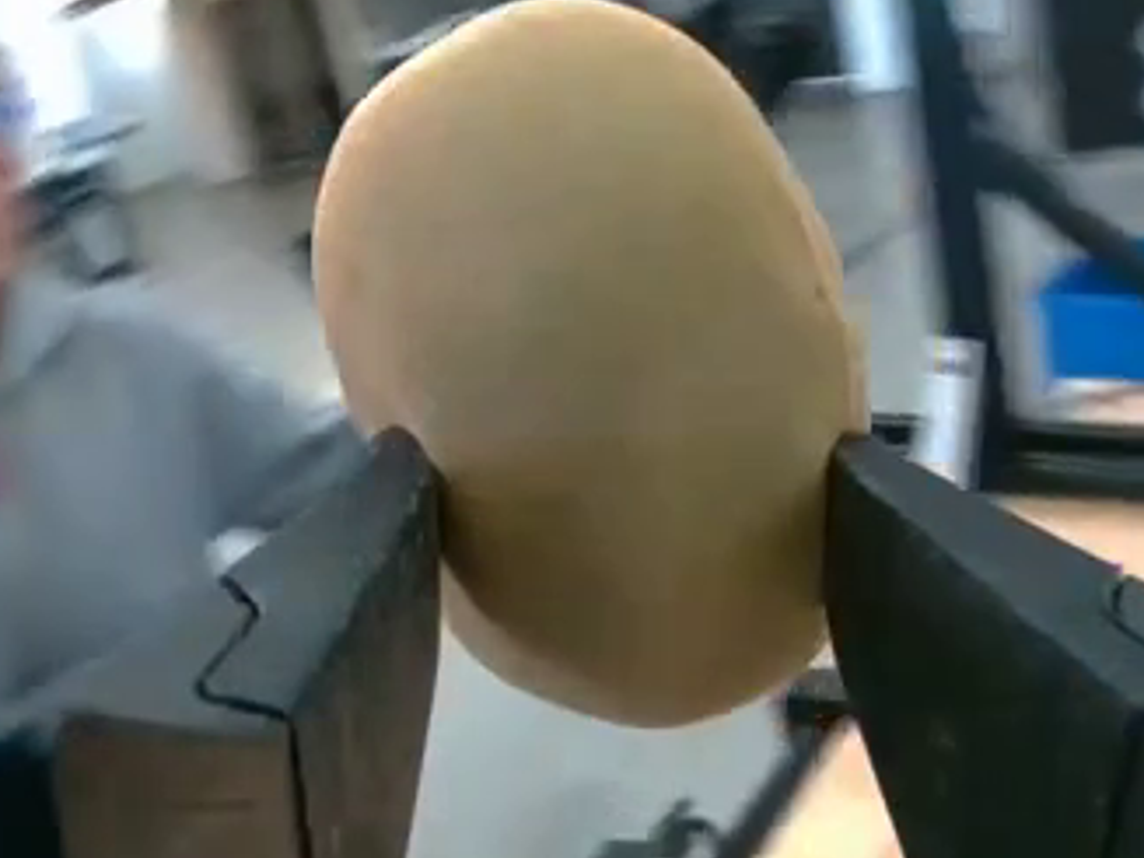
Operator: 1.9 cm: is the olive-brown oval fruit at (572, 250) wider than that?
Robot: Yes
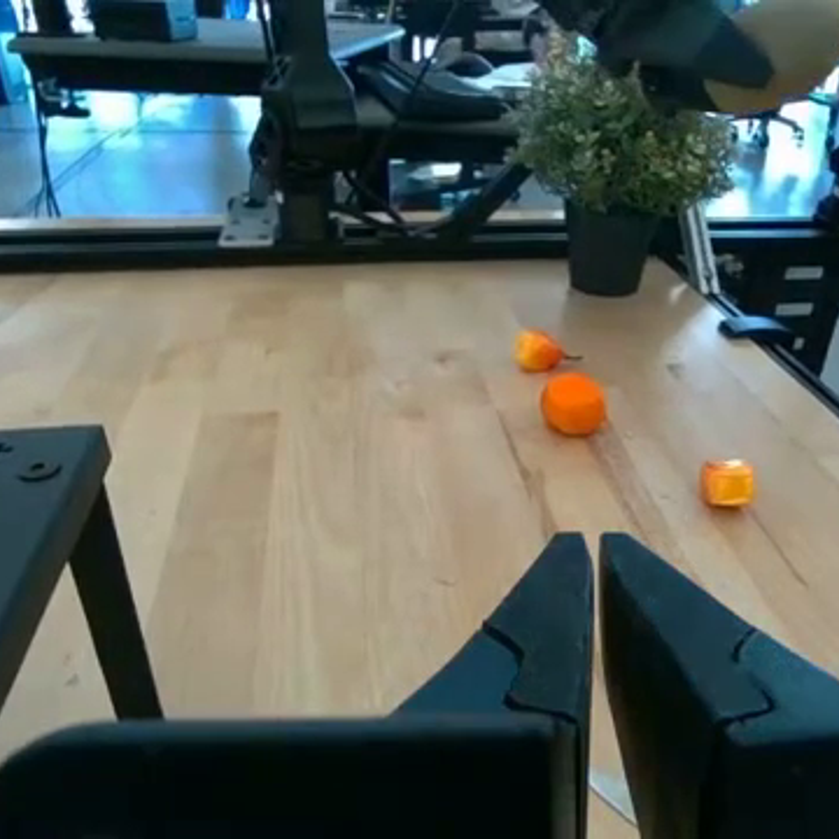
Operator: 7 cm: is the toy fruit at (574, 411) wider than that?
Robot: No
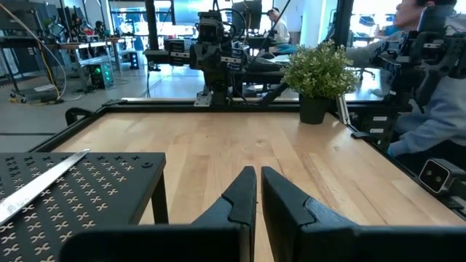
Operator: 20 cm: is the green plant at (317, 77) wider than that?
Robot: No
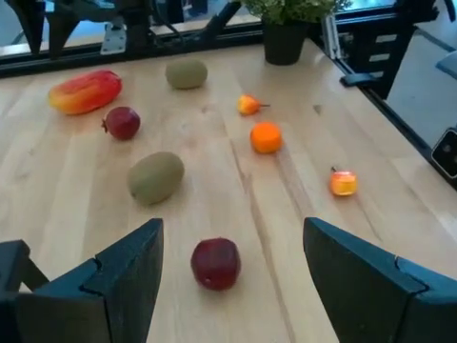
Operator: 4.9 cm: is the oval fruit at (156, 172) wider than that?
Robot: Yes
